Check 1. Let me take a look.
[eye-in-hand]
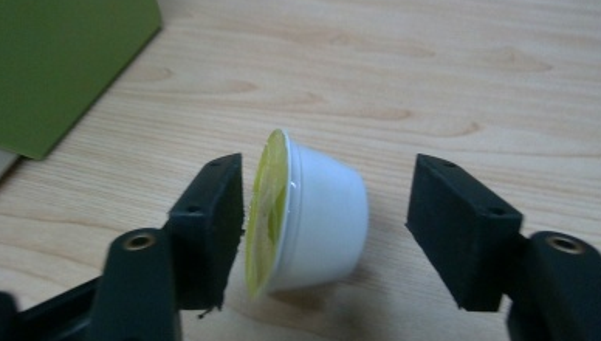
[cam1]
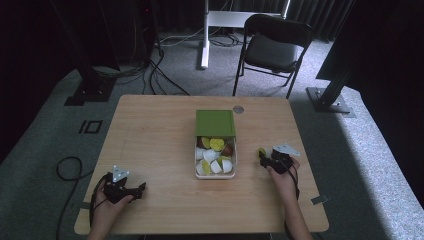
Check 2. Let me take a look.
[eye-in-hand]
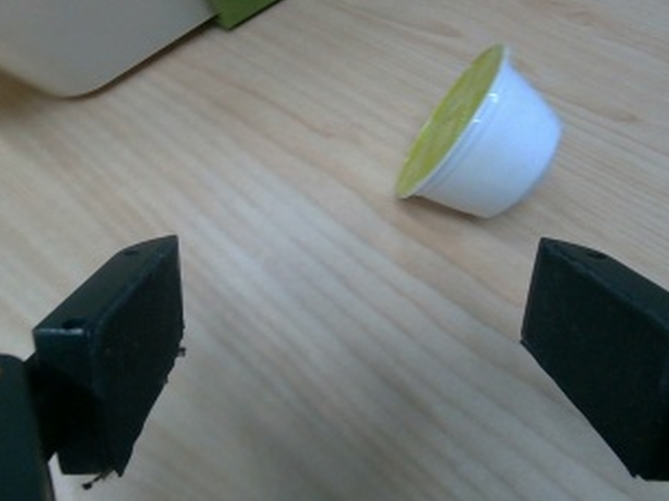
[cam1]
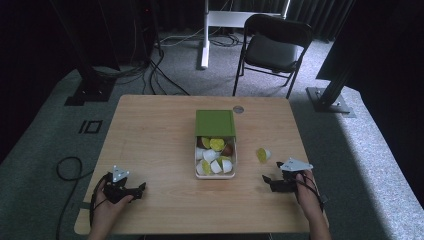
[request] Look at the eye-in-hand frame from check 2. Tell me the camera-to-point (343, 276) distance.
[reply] The z-distance from the camera to point (343, 276) is 14.6 cm.
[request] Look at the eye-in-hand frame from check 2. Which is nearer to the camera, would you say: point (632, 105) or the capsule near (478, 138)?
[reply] Comparing point (632, 105) with the capsule near (478, 138), the nearer to the camera is the capsule near (478, 138).
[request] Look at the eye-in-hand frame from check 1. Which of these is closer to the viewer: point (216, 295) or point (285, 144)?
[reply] Looking at point (216, 295) and point (285, 144), the camera sits closer to point (216, 295).
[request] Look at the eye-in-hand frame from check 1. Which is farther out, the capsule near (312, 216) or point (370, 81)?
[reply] Comparing the capsule near (312, 216) with point (370, 81), the object at greater depth is point (370, 81).
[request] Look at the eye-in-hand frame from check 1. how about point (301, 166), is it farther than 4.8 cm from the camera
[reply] yes
